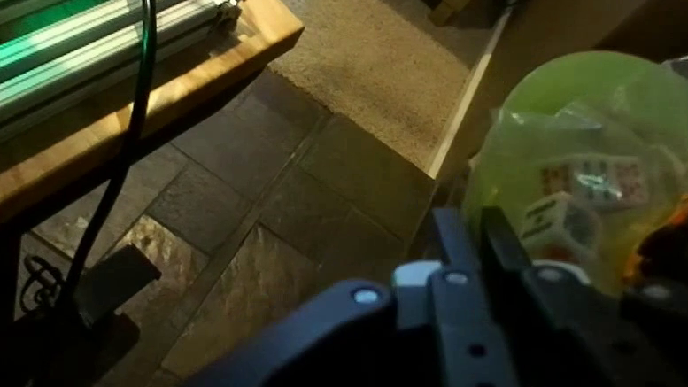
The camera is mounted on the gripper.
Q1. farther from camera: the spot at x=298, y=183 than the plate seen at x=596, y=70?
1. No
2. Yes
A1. 2.

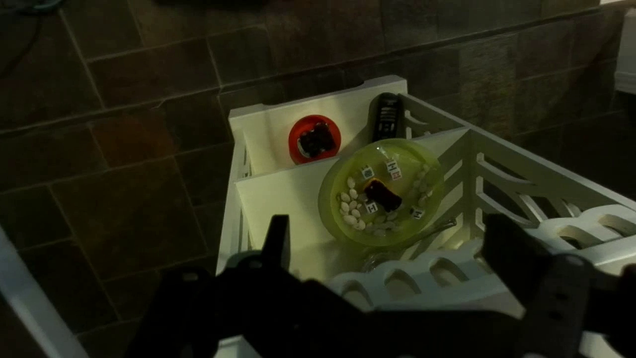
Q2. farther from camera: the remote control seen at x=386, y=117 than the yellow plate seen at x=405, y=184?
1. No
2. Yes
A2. 2.

